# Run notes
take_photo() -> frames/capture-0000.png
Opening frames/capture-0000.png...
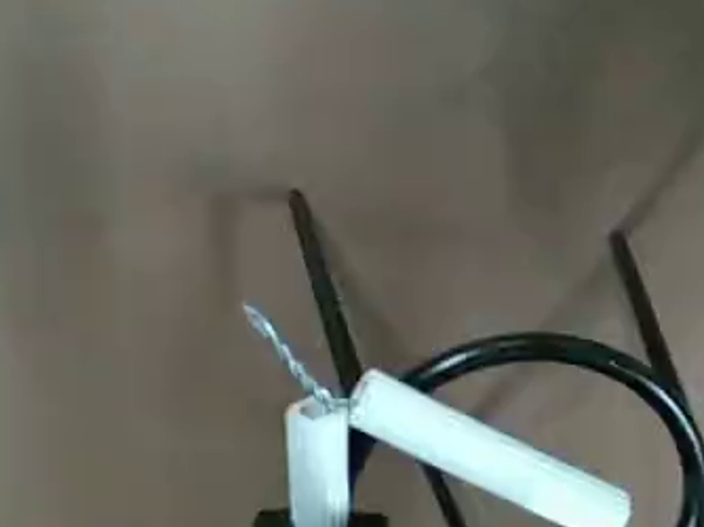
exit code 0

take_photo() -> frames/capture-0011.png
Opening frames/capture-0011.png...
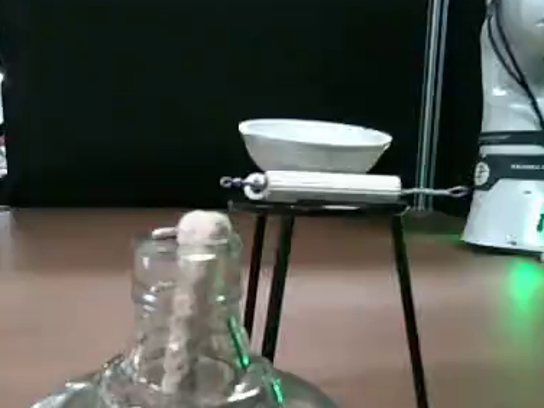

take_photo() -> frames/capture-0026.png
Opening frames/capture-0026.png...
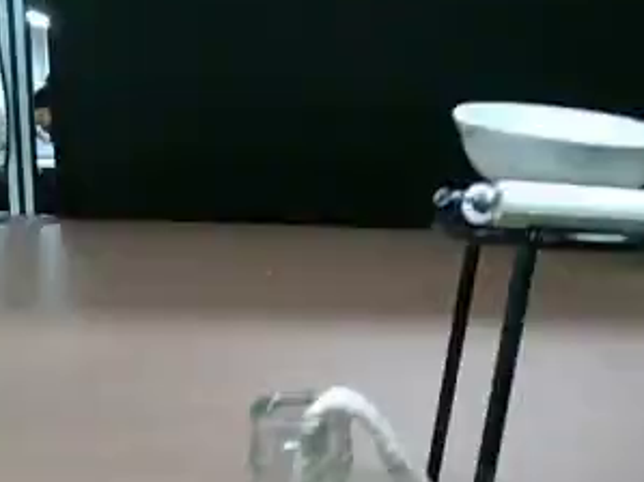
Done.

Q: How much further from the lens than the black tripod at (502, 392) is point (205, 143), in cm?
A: 123.8
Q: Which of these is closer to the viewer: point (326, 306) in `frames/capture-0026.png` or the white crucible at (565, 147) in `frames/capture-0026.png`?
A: white crucible at (565, 147) in `frames/capture-0026.png`
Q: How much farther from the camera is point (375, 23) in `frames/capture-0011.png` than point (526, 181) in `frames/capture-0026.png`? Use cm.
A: 126.6
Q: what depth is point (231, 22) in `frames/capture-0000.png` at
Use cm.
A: 25.7
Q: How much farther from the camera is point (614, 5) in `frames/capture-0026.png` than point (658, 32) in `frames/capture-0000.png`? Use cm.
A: 118.0
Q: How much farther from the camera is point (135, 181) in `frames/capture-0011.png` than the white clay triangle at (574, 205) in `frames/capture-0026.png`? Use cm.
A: 121.0
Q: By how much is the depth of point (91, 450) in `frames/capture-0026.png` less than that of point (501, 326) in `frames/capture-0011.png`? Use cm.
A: 10.7
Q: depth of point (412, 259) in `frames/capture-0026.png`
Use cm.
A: 110.6
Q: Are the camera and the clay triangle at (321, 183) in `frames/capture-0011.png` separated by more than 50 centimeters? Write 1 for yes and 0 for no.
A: 0
